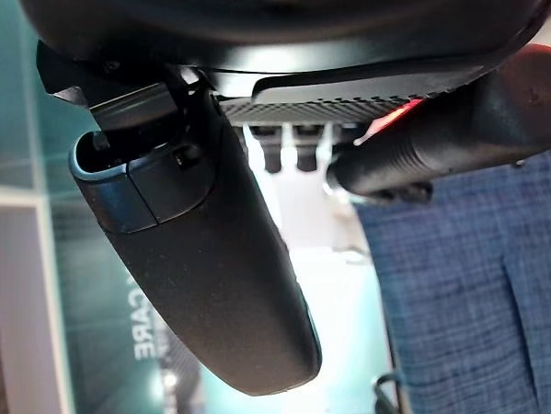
How far is the spot at [272, 259] away from the spot at [290, 29], in m? A rough figure will do. Reply in plain English. Answer: Estimated: 0.05 m.
Of the spot at [396, 180] and the spot at [238, 316], which lies nearer to the camera? Reply in plain English. Answer: The closer one is the spot at [238, 316].
How far would I have to move to get from the spot at [222, 341] to the spot at [254, 203] in a straight line, in m? A rough figure will do. Reply in plain English. Answer: Straight line: 0.04 m.
Which is at a greater distance from the camera, the spot at [290, 29] or the spot at [222, 341]? Reply in plain English. Answer: The spot at [222, 341], I'd say.
